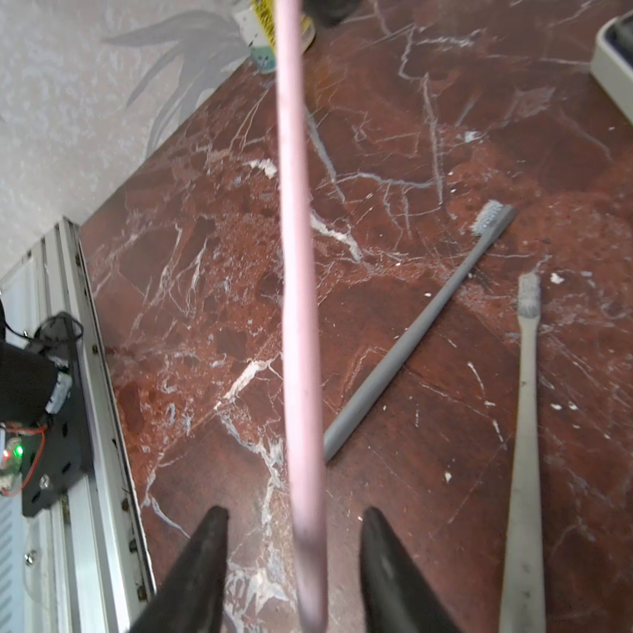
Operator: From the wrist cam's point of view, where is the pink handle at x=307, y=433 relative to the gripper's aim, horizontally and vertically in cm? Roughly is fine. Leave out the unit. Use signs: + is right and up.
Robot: 0, 3
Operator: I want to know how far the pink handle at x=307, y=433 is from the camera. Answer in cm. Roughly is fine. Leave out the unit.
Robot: 7
